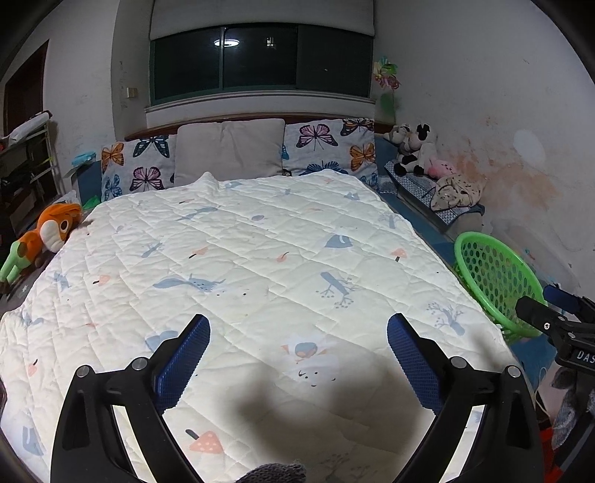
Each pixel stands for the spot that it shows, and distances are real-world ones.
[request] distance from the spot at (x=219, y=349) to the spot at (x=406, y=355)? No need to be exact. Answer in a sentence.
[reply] Between the spot at (x=219, y=349) and the spot at (x=406, y=355), the distance is 7 in.
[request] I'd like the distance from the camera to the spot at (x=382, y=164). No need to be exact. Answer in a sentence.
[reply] From where the picture was taken, the spot at (x=382, y=164) is about 52 in away.
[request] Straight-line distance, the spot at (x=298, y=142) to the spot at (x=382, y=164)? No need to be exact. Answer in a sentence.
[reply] The actual distance between the spot at (x=298, y=142) and the spot at (x=382, y=164) is close to 23 in.
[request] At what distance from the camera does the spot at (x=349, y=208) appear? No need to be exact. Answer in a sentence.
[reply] The distance from the camera to the spot at (x=349, y=208) is 18 in.
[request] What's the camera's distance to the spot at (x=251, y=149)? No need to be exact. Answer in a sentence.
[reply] Along the camera's viewing axis, the spot at (x=251, y=149) is 42 in out.
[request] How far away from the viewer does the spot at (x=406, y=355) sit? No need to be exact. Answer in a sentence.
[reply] The spot at (x=406, y=355) has a depth from the camera of 3 in.
